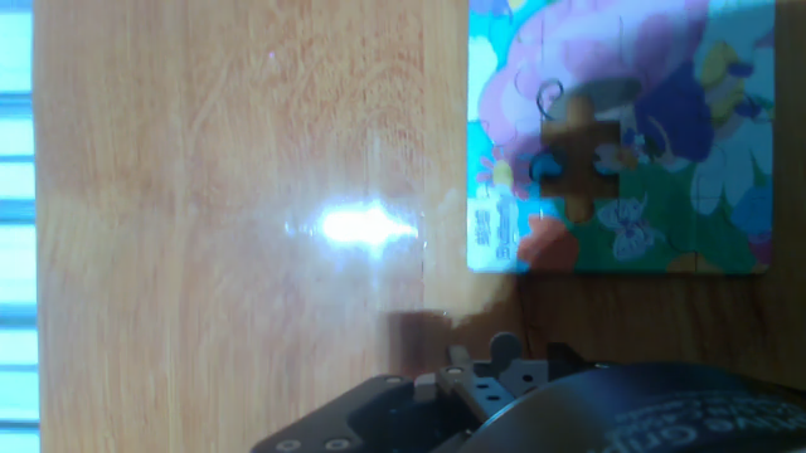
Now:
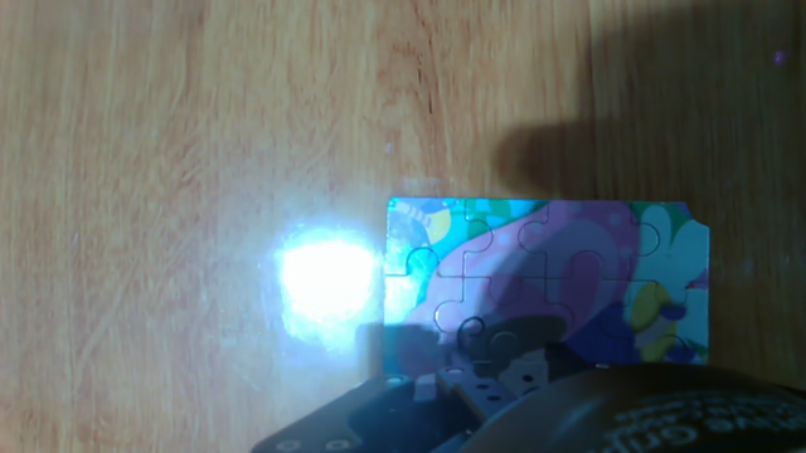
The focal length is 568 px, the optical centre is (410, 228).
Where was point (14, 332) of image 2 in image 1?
[131, 111]
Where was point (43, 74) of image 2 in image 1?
out of view
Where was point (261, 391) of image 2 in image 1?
[356, 160]
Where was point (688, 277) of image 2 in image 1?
[755, 41]
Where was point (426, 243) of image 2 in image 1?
[507, 16]
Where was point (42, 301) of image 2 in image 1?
[156, 81]
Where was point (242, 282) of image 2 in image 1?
[336, 60]
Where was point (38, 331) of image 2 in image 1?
[153, 109]
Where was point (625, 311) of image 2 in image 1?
[696, 74]
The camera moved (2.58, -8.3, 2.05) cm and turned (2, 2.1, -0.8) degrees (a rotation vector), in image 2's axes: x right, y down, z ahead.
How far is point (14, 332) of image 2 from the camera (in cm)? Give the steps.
Match in image 1: (131, 111)
Lens distortion: small
Without the rotation = (131, 111) rotated by (-2, -2.1, 0.8) degrees = (108, 125)
Shift in y = 125 - 332 = -207 px
Pixels from centre = 125 - 228 = -103 px
Depth = (focal length × move down - pixels from centre × move ahead) / shift = (568 × (-8.3) - (-103) × 2.05) / (-207) = (-4714.4 - (-211.15)) / (-207) = -4503.25 / (-207) = 21.8 cm
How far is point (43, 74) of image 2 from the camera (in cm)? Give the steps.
Match in image 1: out of view, so can't triangulate
Depth by eye ≈ 21.9 cm
